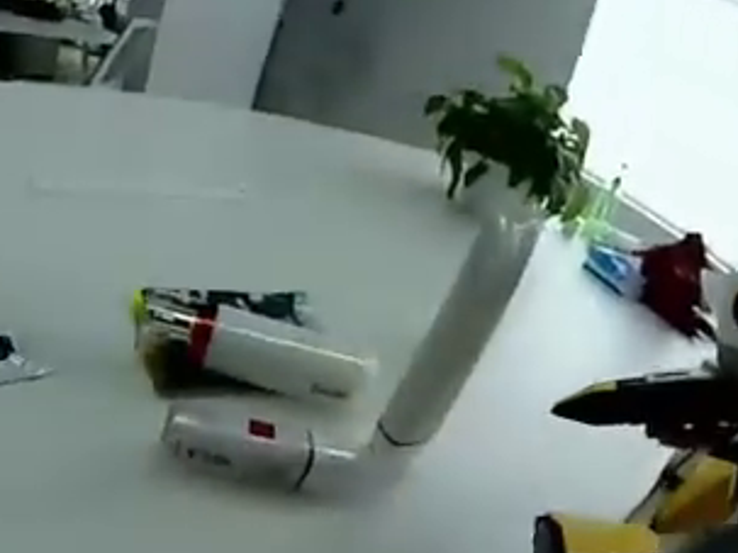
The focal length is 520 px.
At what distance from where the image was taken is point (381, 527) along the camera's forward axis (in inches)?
11.14

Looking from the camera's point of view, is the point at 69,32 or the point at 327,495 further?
the point at 69,32

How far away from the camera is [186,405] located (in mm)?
268

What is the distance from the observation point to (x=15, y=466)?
206mm

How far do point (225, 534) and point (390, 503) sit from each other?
111mm

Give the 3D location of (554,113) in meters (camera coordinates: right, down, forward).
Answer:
(0.411, -0.340, 1.017)

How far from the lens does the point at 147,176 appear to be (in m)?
0.615

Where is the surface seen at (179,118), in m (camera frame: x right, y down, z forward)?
(-0.375, -0.328, 0.963)

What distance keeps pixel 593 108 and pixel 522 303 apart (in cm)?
206.4

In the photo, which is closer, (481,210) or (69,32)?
(481,210)

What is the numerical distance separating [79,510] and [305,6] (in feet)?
12.883

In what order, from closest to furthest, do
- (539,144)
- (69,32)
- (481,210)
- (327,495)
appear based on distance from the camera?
(327,495)
(539,144)
(481,210)
(69,32)

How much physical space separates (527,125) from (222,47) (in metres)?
2.342

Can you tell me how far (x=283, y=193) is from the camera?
2.464 ft

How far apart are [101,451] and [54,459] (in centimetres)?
2.7

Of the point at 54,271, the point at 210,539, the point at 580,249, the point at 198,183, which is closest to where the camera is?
the point at 210,539

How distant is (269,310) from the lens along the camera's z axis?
1.417 ft

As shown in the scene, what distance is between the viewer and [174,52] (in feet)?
8.407

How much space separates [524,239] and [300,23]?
12.474 ft

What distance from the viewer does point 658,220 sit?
2156mm

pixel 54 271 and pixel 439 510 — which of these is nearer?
pixel 439 510

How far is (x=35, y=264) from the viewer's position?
0.360m

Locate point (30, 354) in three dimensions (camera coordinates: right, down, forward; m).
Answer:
(-0.215, 0.051, 0.276)
